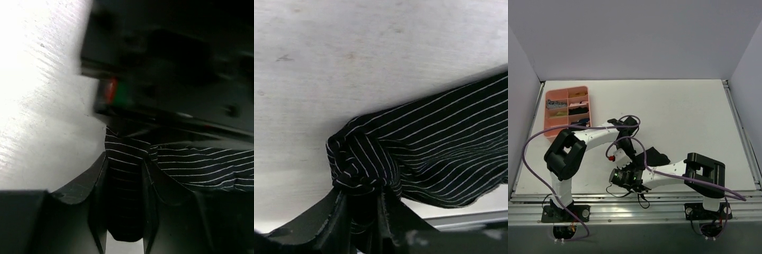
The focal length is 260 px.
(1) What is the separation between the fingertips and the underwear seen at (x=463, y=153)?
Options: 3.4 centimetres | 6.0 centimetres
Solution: 6.0 centimetres
